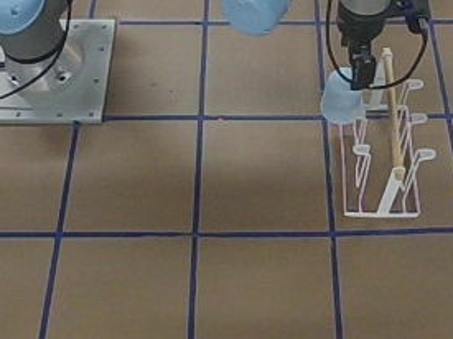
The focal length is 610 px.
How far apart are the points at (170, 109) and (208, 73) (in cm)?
11.3
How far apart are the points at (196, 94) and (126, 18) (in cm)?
25.4
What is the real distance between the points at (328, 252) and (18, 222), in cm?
54.8
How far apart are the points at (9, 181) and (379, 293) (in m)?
0.692
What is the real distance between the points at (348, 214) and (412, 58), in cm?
38.4
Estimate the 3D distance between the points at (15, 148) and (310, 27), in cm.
64.4
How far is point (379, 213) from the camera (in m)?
1.072
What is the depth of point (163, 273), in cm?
103.0
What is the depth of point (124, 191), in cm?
110.9
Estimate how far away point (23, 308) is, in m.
1.003
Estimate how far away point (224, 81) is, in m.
1.226
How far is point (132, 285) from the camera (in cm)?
102.1
